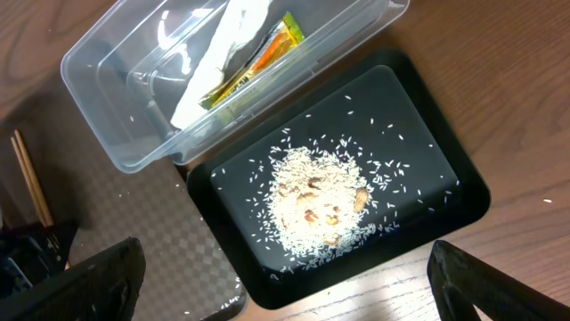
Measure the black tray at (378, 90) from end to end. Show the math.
Real size ≈ 28.3 cm
Edges: (228, 256), (446, 123)
Size in pixels = √((446 - 228)² + (256 - 123)²) = 255 px
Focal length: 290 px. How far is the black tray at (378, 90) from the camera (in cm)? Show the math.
Depth = focal length × real size / size in pixels = 290 × 28.3 / 255 = 32.2 cm
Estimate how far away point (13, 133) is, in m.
0.432
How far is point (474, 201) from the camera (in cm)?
29.0
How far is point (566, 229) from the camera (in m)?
0.280
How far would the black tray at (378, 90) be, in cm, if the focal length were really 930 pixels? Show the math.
Depth = focal length × real size / size in pixels = 930 × 28.3 / 255 = 103.2 cm
